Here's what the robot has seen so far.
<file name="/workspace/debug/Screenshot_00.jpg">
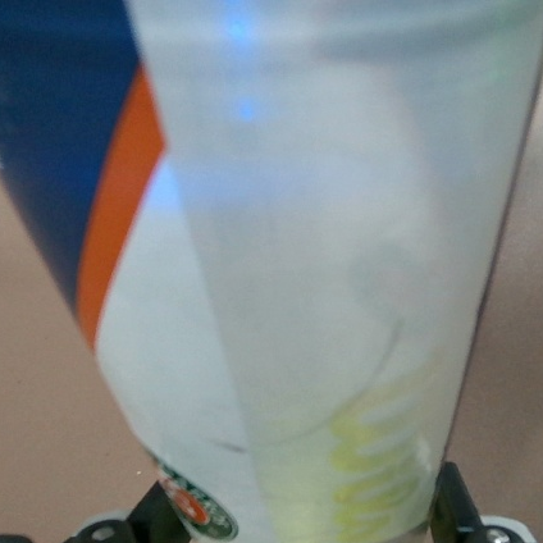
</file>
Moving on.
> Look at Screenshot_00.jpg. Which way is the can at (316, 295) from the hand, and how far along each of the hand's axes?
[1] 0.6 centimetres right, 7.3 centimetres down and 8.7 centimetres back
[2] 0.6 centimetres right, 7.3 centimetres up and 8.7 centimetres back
2
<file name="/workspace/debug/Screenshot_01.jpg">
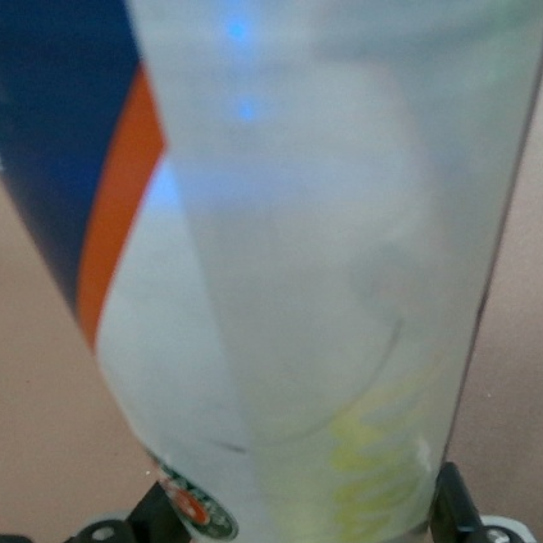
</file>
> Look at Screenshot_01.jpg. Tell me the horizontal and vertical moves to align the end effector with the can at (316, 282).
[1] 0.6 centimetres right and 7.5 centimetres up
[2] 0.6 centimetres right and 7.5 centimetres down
1
